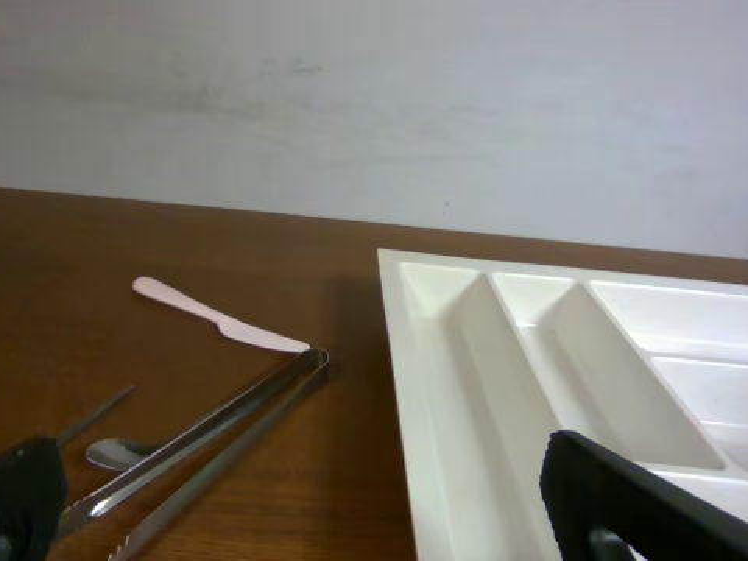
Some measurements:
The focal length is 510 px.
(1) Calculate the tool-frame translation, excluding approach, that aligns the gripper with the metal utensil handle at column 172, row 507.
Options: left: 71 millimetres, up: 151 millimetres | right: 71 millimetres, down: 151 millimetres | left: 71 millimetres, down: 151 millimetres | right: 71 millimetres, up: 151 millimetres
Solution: left: 71 millimetres, down: 151 millimetres
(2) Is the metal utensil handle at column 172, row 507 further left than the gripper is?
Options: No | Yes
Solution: Yes
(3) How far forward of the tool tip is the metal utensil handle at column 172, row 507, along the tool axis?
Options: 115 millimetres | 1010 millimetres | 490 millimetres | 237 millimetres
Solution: 115 millimetres
